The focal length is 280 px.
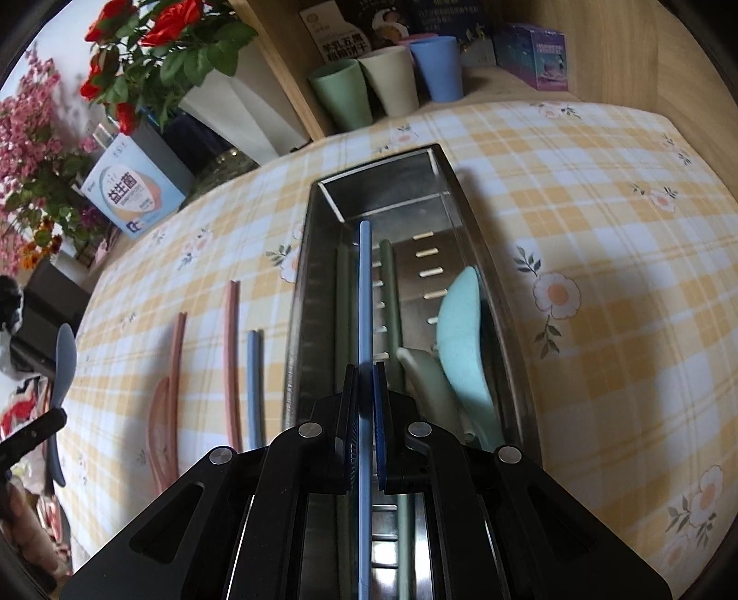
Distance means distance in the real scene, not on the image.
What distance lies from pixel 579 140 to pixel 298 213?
0.966 ft

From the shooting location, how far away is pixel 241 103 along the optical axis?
0.280 m

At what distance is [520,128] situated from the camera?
0.218 m

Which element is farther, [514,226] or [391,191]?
[391,191]

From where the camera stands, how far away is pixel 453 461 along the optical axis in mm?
65

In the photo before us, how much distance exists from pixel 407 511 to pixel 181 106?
48.6 cm

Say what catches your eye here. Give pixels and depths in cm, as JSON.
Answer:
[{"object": "pale spoon", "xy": [429, 383], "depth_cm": 11.7}, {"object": "mint spoon", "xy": [464, 342], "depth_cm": 10.9}, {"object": "steel tray", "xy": [305, 259], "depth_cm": 15.4}, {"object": "pink spoon", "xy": [159, 425], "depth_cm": 18.6}]

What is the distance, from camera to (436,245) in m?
0.177

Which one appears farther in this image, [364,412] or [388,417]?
[364,412]

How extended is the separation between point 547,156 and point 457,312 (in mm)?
195

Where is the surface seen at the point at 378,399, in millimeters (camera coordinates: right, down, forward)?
(5, 32, 94)

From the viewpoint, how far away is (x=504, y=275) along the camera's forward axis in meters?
0.151

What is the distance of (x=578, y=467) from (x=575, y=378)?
4.5cm

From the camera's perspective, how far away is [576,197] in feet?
0.517

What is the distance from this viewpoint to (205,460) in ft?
0.204

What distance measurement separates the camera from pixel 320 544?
0.305ft

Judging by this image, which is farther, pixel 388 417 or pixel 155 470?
pixel 155 470

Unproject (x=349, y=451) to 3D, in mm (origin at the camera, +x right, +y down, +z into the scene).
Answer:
(-4, 41, 75)
